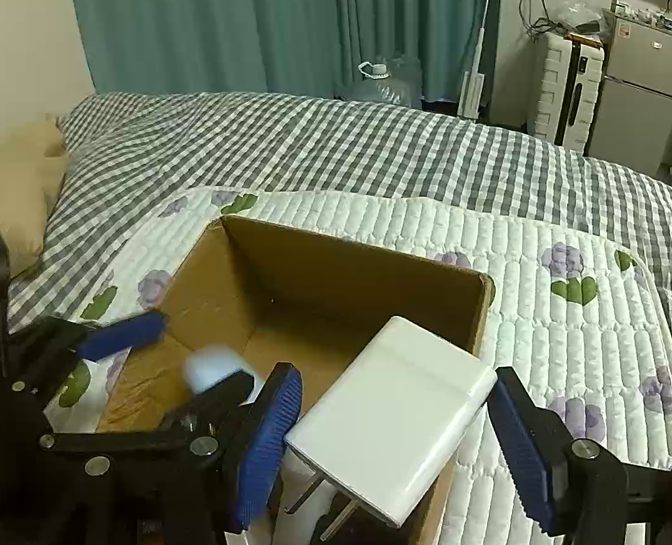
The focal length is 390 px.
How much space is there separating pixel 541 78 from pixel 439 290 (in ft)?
5.482

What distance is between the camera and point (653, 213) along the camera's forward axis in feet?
1.091

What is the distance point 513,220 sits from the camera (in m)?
0.353

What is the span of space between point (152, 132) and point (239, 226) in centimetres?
43.7

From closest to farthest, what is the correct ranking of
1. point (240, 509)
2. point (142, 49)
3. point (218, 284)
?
point (240, 509) → point (218, 284) → point (142, 49)

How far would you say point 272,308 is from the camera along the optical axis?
0.334m

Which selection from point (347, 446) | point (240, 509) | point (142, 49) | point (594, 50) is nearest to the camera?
point (240, 509)

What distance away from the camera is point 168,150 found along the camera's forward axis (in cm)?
52.1

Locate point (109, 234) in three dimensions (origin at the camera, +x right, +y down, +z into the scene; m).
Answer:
(-0.254, -0.041, 0.374)

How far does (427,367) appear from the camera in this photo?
0.339 feet

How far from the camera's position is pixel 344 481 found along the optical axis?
0.084 metres

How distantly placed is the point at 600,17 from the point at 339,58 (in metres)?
1.484

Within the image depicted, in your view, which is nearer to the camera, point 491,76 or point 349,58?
point 491,76

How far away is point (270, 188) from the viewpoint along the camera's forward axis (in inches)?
17.70

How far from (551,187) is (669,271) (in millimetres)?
163

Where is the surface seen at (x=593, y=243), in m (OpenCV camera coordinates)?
(0.252, -0.029, 0.319)

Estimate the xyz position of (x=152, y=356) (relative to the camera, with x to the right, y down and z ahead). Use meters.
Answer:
(-0.120, 0.053, 0.225)

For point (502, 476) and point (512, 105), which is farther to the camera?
point (512, 105)

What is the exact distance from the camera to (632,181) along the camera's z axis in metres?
0.372

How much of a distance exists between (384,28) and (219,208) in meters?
2.014

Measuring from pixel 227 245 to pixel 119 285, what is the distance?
0.178 meters

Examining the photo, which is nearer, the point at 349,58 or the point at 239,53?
the point at 239,53

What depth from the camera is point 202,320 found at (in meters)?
0.266
